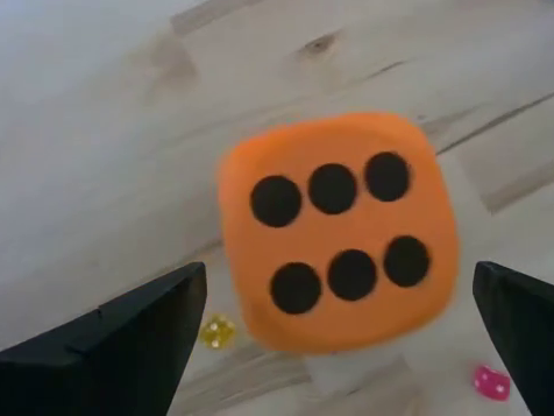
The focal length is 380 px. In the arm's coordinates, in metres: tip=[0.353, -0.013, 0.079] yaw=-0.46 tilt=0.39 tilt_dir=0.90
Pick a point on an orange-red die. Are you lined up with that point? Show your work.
Orange-red die: at (334, 231)
Where the gripper would land: (336, 269)
Error right in the picture ≈ -0.001 m
Error up in the picture ≈ 0.013 m
Picture right, in the arm's axes = (cos(yaw), sin(yaw)) = (cos(-0.46), sin(-0.46)) = (0.896, -0.444)
Picture up, in the arm's axes = (-sin(yaw), cos(yaw)) = (0.444, 0.896)
Move = error right × picture right + error up × picture up = -0.001 × (0.896, -0.444) + 0.013 × (0.444, 0.896) = (0.005, 0.012) m
Goal = tip + move = (0.353, -0.013) + (0.005, 0.012) = (0.358, -0.001) m
Length of the move = √(0.005² + 0.012²) = 0.013 m
Lined up (within 0.02 m)? 0.013 < 0.02, so yes
